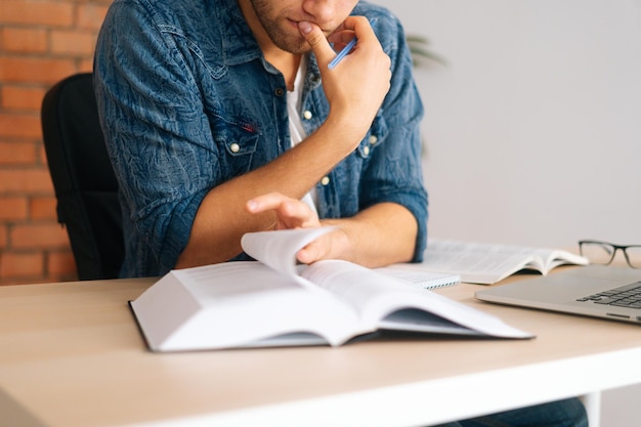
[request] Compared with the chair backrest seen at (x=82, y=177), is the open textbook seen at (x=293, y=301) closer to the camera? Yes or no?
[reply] Yes
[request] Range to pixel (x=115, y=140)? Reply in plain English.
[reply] The camera is 1.80 metres from pixel (x=115, y=140).
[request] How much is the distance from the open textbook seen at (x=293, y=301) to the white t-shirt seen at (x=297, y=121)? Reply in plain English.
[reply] roughly 0.76 metres
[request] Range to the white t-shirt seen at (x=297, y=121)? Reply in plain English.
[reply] I'd say 1.99 metres.
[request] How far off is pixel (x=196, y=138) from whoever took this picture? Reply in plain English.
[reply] Depth: 1.78 metres.
